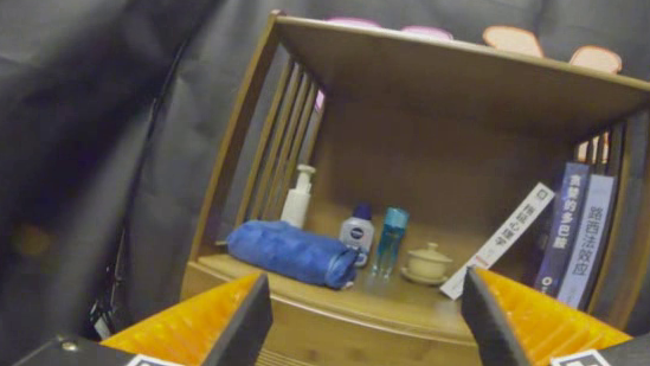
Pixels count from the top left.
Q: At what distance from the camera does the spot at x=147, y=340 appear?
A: Close to 9.8cm.
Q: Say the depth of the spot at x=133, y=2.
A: Approximately 65.0cm.
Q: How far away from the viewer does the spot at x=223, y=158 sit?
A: 46.7cm or so.
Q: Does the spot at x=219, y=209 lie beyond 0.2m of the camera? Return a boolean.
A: true
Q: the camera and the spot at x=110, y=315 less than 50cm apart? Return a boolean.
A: false
